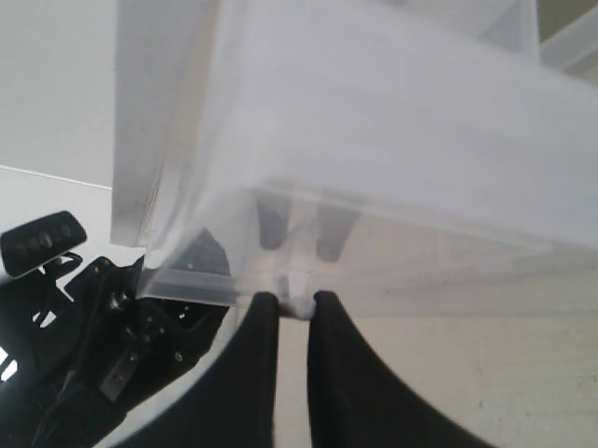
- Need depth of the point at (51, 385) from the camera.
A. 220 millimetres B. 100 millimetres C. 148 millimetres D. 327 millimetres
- A.
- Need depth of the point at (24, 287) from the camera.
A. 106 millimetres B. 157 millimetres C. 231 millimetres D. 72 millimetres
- C.
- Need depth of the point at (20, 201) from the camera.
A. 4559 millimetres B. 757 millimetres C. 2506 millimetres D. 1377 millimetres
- B.
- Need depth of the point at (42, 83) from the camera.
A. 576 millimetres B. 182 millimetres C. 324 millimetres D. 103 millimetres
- A.
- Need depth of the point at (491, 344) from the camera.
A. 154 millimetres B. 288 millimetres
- B.
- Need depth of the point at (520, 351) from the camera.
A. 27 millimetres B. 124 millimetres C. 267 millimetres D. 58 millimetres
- C.
